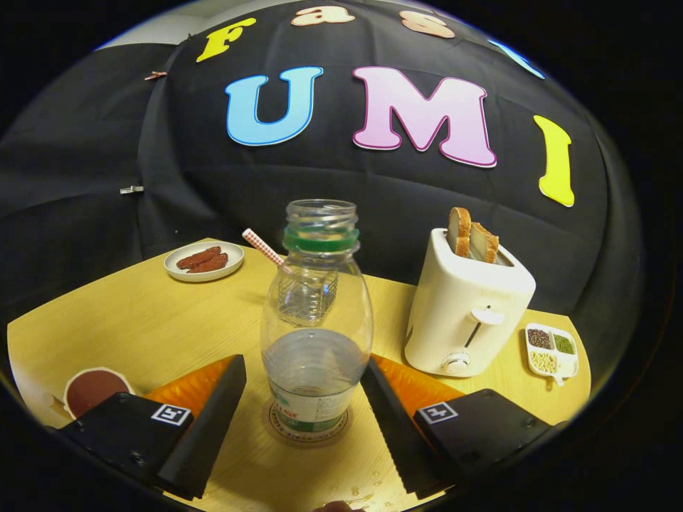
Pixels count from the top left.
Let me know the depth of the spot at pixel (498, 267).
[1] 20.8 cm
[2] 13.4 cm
1

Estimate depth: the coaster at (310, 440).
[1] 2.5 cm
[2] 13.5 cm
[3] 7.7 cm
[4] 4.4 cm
2

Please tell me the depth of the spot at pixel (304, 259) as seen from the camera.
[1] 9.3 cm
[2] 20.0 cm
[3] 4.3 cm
1

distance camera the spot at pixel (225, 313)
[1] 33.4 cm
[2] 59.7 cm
1

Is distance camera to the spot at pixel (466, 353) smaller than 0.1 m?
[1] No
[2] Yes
1

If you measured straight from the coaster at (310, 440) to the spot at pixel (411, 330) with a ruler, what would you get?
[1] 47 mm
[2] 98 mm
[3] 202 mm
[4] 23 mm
3

